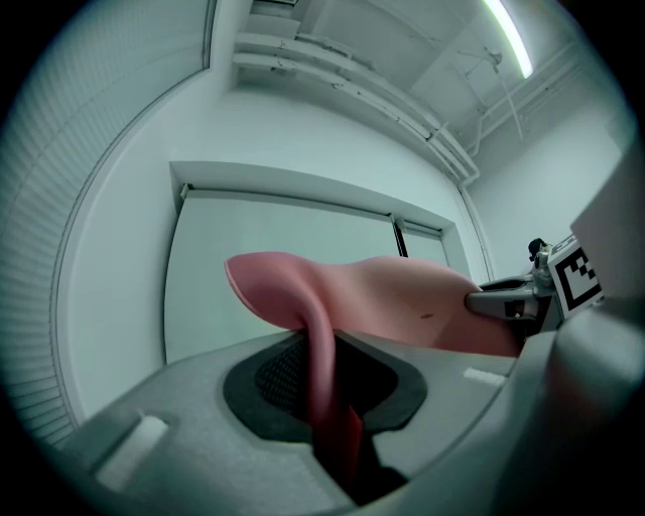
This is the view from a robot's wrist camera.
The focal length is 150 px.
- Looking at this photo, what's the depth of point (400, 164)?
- 46 in
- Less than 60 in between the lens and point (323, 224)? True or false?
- true
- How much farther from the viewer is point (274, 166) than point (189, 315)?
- 7 in
